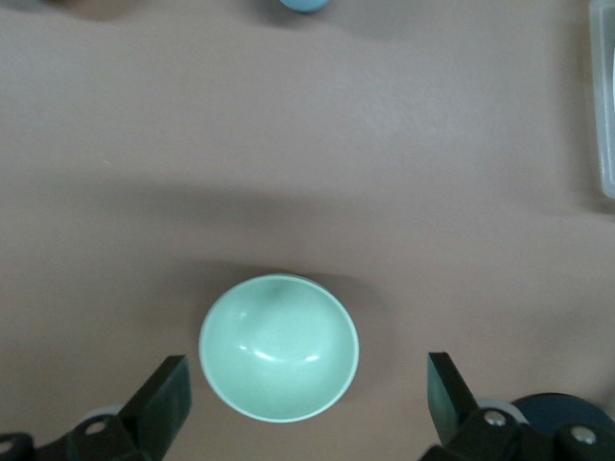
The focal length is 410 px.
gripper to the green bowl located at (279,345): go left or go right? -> left
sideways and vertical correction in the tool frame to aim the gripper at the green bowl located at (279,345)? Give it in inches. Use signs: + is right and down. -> -1.7, 3.7
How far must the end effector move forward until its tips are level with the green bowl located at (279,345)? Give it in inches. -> 8.5
